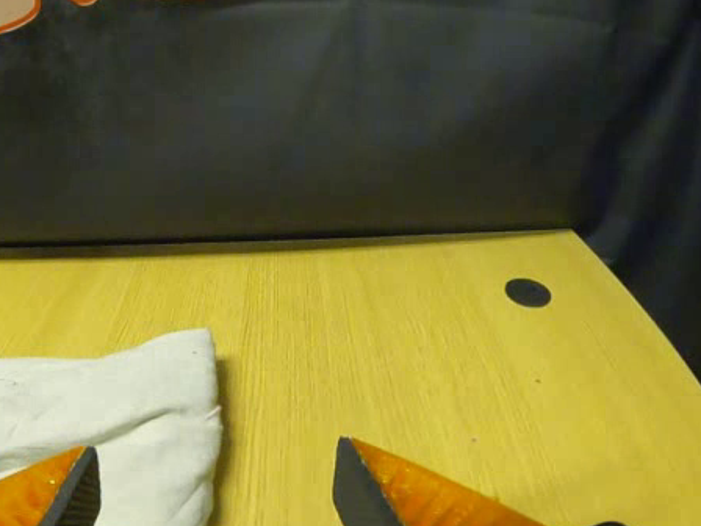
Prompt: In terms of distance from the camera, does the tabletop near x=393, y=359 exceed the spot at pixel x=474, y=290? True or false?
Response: False

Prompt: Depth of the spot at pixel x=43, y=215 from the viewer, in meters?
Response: 0.567 metres

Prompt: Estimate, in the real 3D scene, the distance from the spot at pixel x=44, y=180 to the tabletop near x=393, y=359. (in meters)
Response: 0.480 metres

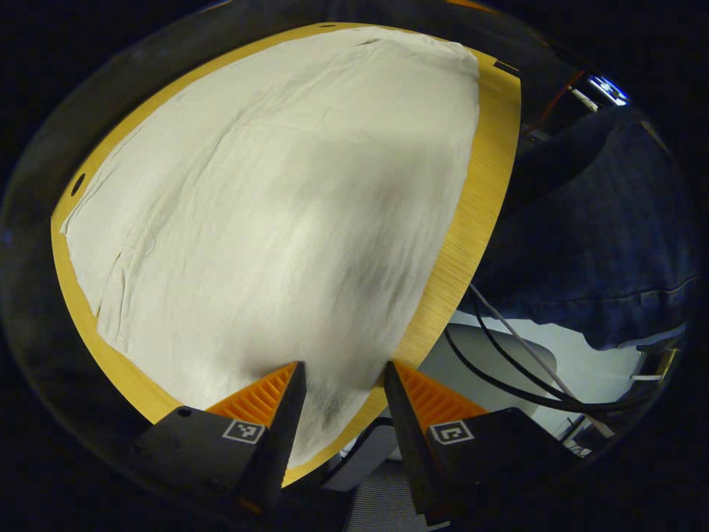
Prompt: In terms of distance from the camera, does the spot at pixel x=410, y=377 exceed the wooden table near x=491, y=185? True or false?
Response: False

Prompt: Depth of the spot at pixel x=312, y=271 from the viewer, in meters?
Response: 0.152 metres

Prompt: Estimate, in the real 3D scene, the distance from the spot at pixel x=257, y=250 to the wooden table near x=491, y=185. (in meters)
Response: 0.198 metres

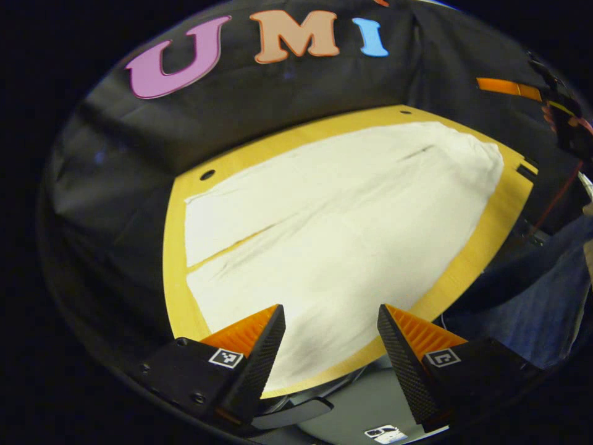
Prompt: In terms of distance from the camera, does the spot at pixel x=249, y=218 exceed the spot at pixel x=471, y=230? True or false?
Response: True

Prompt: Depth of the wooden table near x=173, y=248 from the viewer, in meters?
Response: 0.320 metres

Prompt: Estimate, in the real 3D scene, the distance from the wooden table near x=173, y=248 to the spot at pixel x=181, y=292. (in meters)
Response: 0.107 metres

